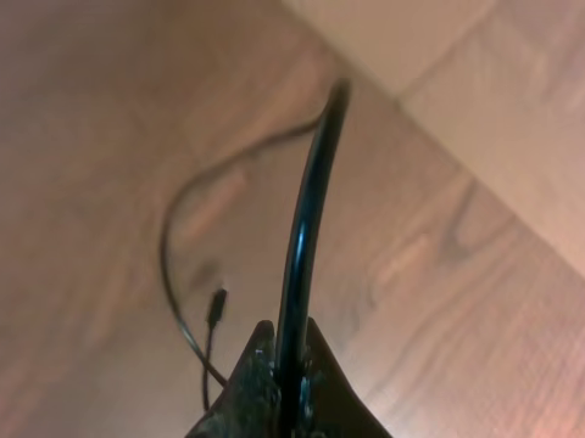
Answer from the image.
Point column 440, row 287 and point column 51, row 372: which one is nearer to the camera?
Answer:
point column 51, row 372
Estimate how far from the lens point column 497, row 383 is. (in mm)
Answer:
416
I'd like the distance from the camera to point column 334, row 268. (in mm)
Answer:
399
Estimate the camera's range to point column 305, row 125. (in mm)
Answer:
419
Is point column 419, row 290 more distant from the camera than 210mm? Reply YES or NO.
Answer:
YES.
camera to point column 584, row 212 distance pls
(in mm)
Answer:
394
